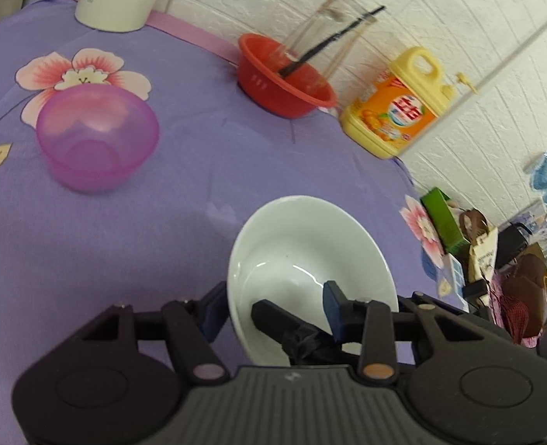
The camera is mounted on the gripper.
Which one is closer up, the yellow detergent bottle seen at (x=399, y=106) or the purple flowered cloth seen at (x=248, y=161)? The purple flowered cloth.
Estimate depth: the white bowl seen at (x=310, y=239). No need to be exact. About 0.18 meters.
From the camera, how far is the translucent purple bowl seen at (x=96, y=138)? No need to be exact. About 0.22 meters.
